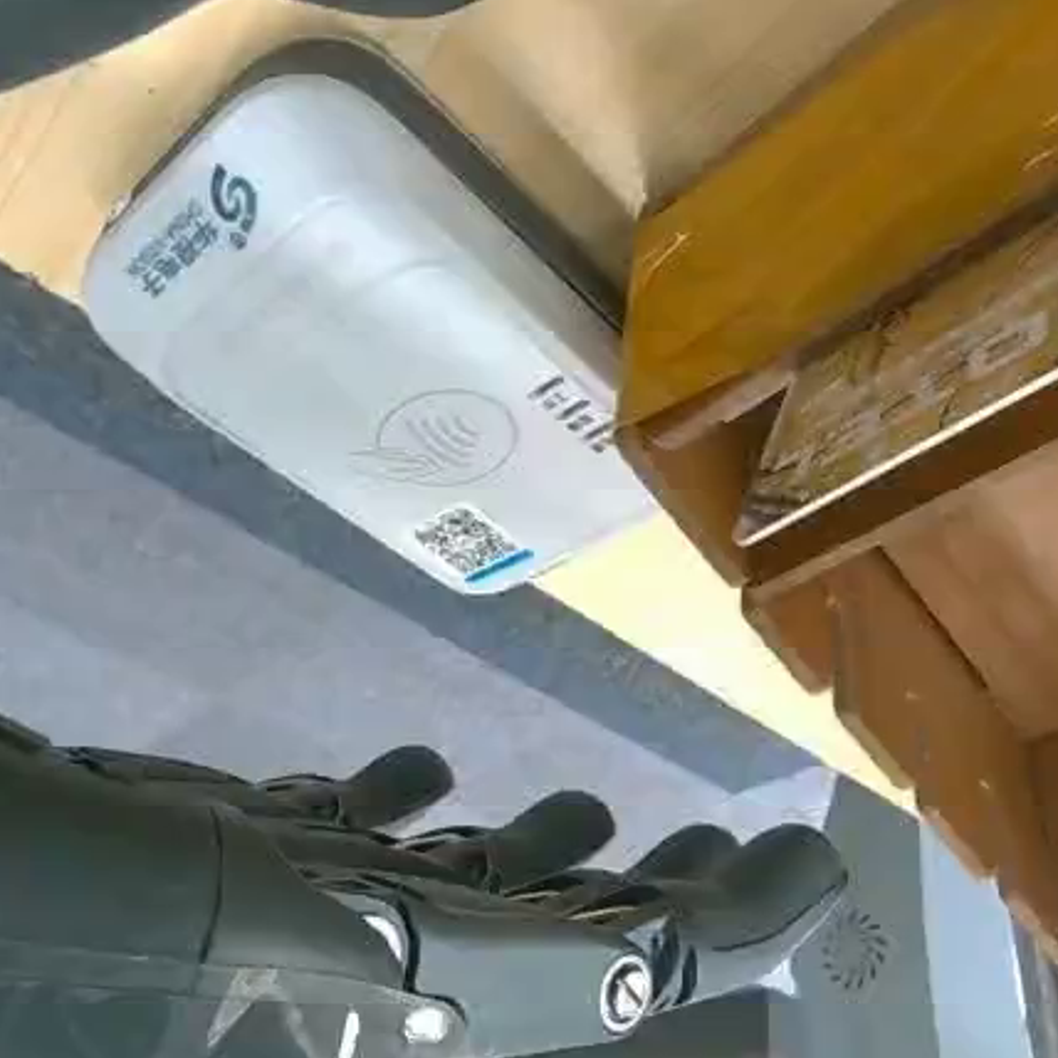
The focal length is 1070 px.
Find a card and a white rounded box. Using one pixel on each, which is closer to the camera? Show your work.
Card: pixel (985, 334), depth ≈ 11.6 cm
White rounded box: pixel (367, 347), depth ≈ 21.1 cm
Compare the depths: 11.6 < 21.1
Answer: card
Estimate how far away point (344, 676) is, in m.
1.923
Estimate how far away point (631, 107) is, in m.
0.199
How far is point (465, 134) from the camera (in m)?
0.201
